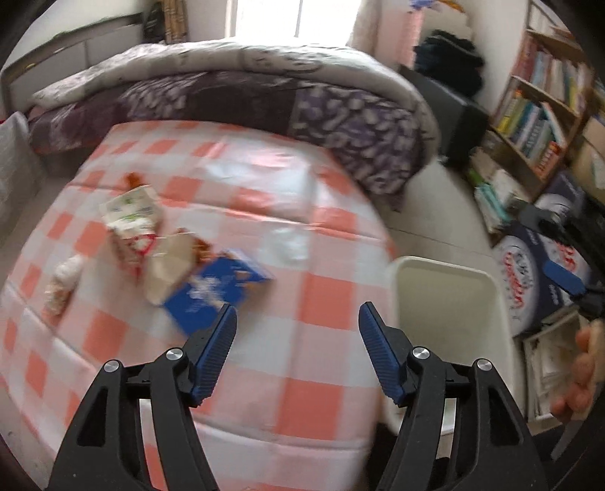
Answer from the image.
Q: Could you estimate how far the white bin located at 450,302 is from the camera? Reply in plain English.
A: The camera is separated from the white bin located at 450,302 by 320 millimeters.
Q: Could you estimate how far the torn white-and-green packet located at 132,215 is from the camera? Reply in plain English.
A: The distance between the camera and the torn white-and-green packet located at 132,215 comes out to 241 millimeters.
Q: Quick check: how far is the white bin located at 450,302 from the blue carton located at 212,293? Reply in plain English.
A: The vector from the white bin located at 450,302 to the blue carton located at 212,293 has a length of 355 millimeters.
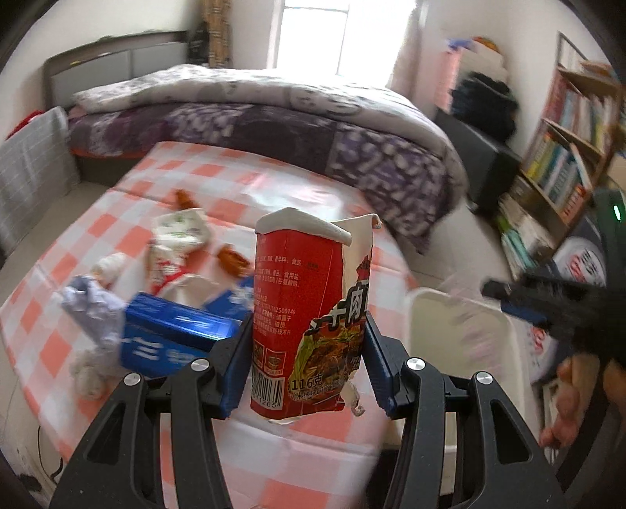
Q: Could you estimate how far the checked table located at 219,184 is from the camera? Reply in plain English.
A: The camera is separated from the checked table located at 219,184 by 421 millimeters.
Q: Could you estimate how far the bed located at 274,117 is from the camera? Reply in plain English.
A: The distance between the camera and the bed located at 274,117 comes out to 518 millimeters.
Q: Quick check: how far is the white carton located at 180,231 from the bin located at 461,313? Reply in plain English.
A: The vector from the white carton located at 180,231 to the bin located at 461,313 has a length of 440 millimeters.
